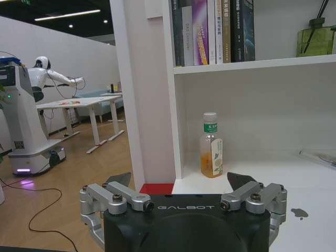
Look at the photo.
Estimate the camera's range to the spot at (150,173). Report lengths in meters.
0.93m
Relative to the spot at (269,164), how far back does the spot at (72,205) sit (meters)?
1.11m
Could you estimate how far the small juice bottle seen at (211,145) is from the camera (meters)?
0.61m
